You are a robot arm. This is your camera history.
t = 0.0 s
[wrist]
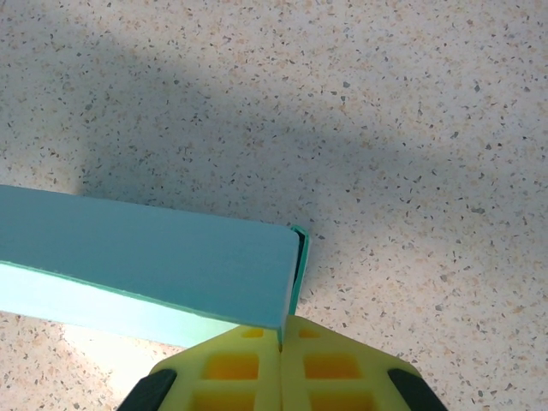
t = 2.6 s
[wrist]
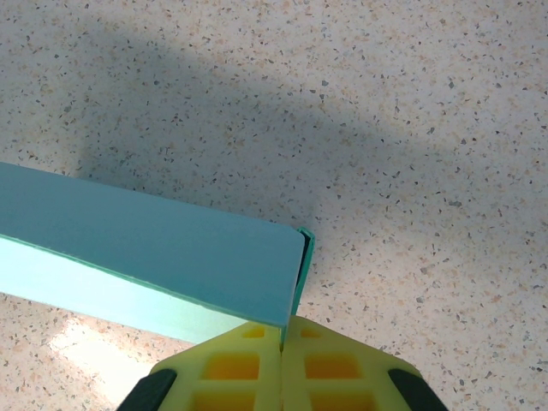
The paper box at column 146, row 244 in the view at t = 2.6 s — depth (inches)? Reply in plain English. The depth is 3.9 inches.
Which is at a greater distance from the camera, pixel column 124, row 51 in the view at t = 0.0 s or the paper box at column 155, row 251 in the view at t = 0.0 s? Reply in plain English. I think pixel column 124, row 51 in the view at t = 0.0 s.
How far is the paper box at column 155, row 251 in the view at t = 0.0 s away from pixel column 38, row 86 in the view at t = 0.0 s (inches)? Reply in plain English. Approximately 8.1 inches.
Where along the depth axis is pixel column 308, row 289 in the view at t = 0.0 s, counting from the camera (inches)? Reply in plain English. Around 7.9 inches.
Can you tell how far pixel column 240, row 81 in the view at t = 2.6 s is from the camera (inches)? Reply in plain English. Around 8.5 inches.
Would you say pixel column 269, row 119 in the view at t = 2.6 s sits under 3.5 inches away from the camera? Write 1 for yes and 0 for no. 0
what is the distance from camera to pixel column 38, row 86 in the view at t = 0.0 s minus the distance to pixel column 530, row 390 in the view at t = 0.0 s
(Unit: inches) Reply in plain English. It's 1.8 inches farther away.
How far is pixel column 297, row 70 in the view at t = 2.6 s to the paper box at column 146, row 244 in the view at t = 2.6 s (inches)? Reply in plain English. 6.3 inches
